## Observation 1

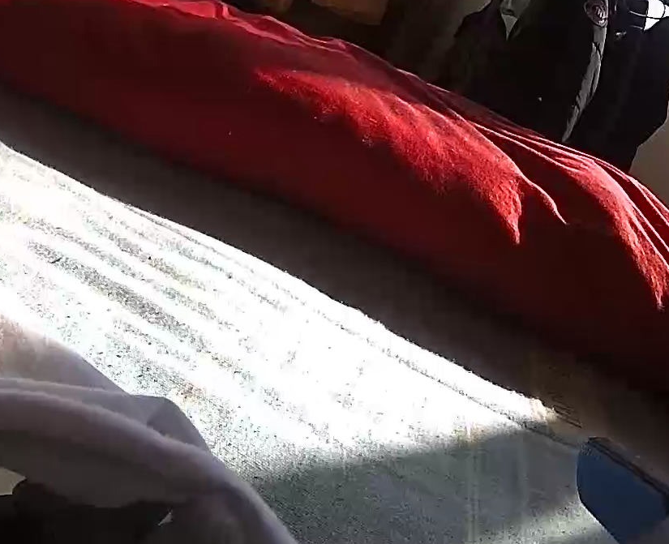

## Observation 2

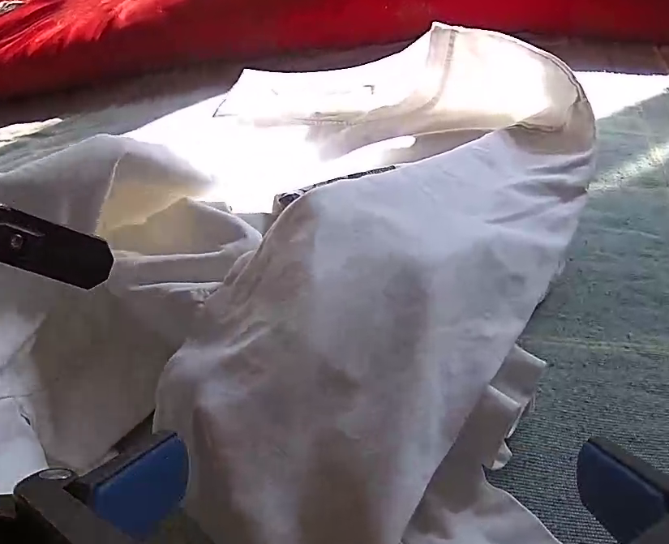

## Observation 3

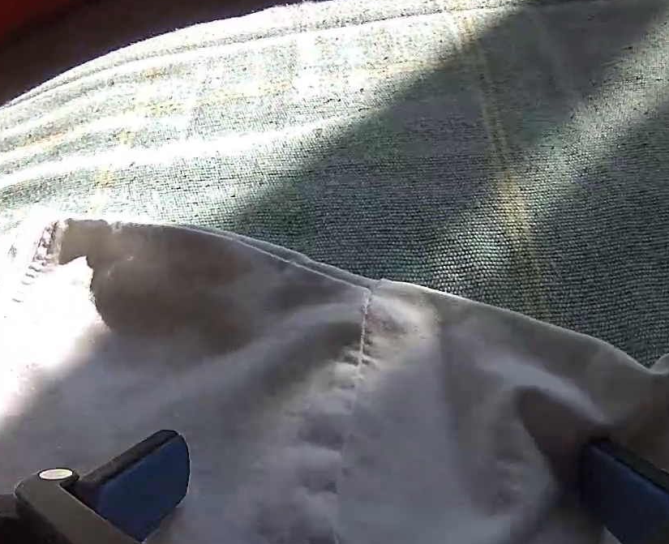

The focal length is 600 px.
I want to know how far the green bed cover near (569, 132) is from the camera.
I'd say 204 mm.
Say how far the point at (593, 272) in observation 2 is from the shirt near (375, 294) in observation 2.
Just about 157 mm.
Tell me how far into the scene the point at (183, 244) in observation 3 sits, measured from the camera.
The point at (183, 244) in observation 3 sits about 183 mm away.
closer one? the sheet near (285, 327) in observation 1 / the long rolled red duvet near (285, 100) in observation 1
I'd say the sheet.
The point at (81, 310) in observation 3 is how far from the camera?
191 mm or so.
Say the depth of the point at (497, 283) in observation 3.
It's roughly 169 mm from the lens.
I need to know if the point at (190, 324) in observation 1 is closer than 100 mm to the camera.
nope
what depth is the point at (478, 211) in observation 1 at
Roughly 490 mm from the viewpoint.
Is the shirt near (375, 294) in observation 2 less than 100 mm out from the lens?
nope
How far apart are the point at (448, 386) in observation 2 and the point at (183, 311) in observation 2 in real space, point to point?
Roughly 104 mm.
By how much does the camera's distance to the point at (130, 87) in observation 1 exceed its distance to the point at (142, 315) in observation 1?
That's about 176 mm.
